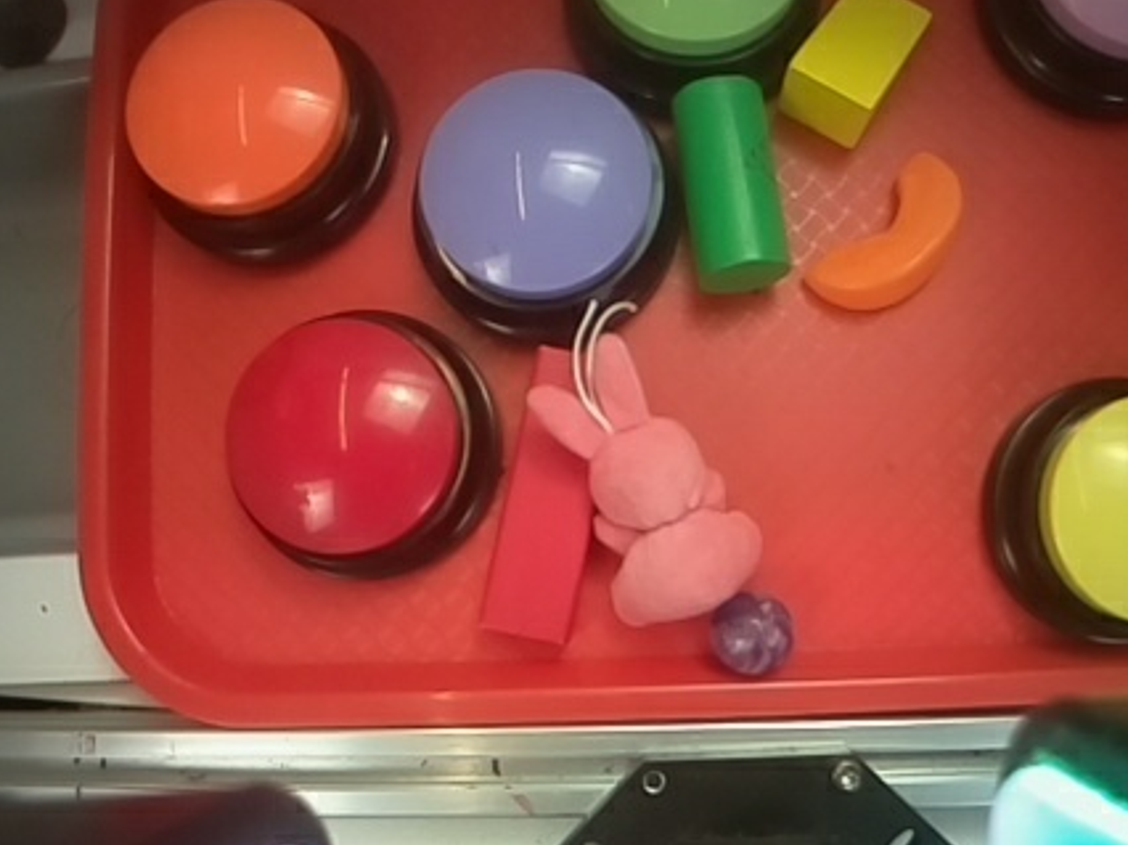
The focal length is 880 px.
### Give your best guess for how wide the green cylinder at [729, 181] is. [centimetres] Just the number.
3

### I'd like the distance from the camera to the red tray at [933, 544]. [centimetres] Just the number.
29

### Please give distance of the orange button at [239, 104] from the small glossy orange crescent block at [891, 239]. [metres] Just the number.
0.21

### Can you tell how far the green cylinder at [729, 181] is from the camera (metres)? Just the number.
0.27

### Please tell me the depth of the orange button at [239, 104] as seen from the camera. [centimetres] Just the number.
27

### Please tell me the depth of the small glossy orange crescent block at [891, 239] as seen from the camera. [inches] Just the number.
11

